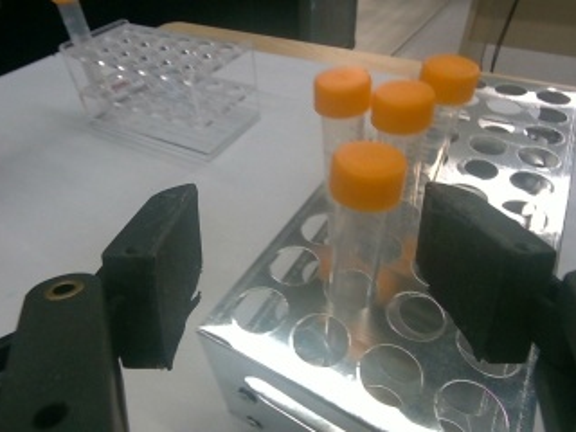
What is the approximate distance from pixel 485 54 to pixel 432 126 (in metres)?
1.513

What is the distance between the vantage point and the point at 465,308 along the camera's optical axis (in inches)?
3.44

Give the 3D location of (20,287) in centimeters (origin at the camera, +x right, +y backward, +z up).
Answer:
(-16.7, -23.9, -4.4)

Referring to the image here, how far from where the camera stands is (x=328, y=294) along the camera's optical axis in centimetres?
14.1

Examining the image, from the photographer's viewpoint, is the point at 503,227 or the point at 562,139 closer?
the point at 503,227

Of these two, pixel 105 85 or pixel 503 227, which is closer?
pixel 503 227

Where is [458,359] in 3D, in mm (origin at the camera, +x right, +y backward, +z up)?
(53, -121, -44)

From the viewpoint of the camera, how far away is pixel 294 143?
346mm

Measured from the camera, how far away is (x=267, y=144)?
0.346 meters

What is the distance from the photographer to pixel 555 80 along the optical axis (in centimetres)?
185.0

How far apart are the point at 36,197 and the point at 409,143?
293 mm

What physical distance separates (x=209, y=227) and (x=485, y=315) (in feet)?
0.706

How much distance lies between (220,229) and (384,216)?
17.5 cm

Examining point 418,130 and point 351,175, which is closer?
point 351,175

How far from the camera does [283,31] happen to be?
1.540 meters

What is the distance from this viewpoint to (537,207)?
0.168 m

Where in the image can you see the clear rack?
[162, 81]

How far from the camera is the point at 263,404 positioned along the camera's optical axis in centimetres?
14.6
